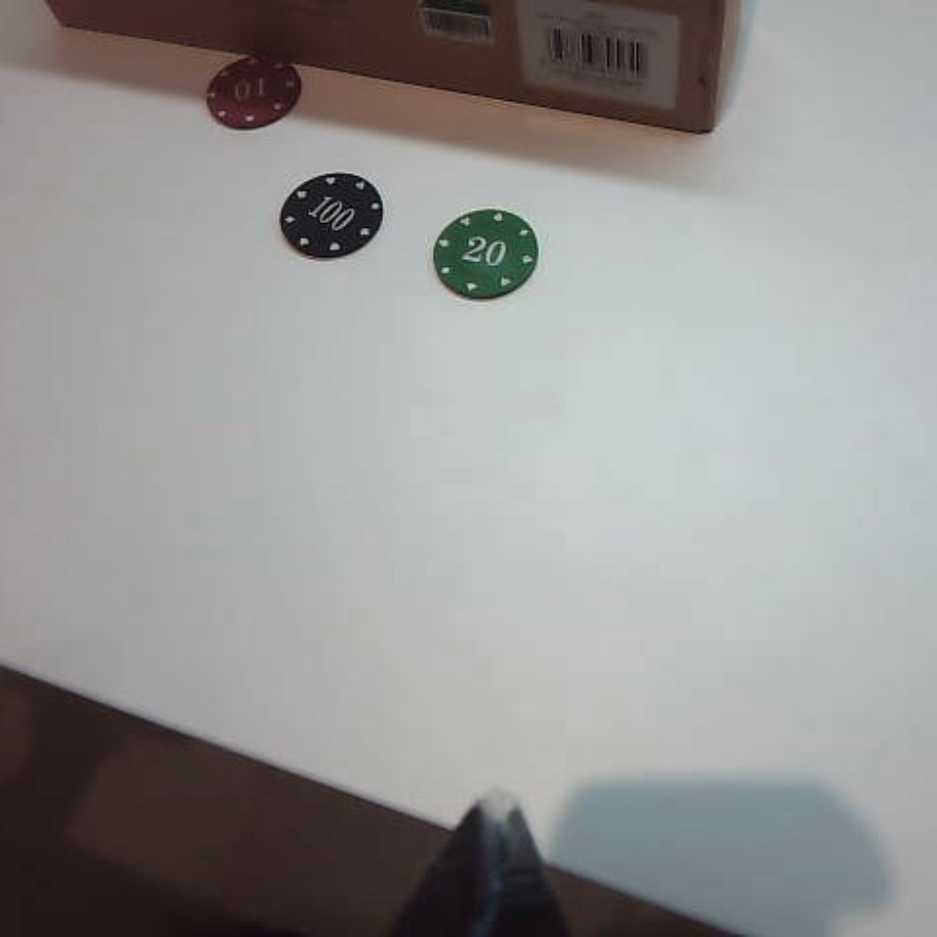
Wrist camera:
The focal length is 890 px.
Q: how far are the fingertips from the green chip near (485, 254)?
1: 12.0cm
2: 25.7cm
2
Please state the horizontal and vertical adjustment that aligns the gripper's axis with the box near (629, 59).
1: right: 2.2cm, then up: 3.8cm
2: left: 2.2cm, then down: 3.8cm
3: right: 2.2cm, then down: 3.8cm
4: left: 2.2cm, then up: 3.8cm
1
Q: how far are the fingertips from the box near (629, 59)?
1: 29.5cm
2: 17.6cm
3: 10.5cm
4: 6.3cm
1
